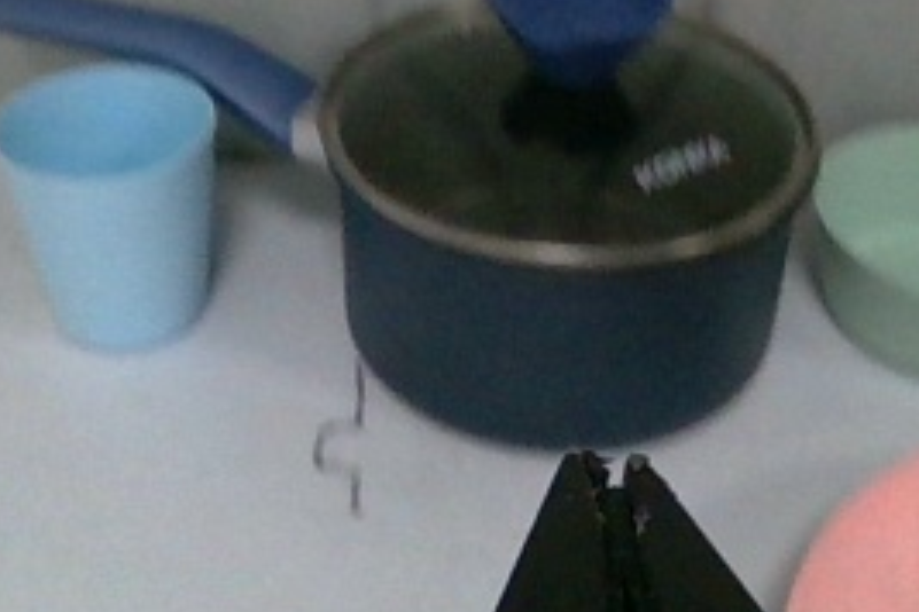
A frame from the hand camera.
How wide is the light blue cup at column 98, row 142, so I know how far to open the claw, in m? Approximately 0.066 m
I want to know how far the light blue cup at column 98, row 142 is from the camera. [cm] Approximately 51.4 cm
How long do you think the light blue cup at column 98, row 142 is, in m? Approximately 0.104 m
